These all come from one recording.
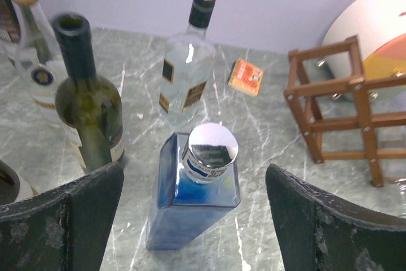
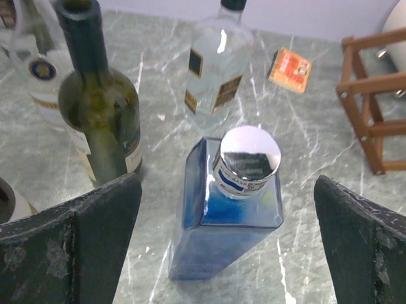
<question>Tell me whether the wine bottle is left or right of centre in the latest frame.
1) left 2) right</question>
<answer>1</answer>
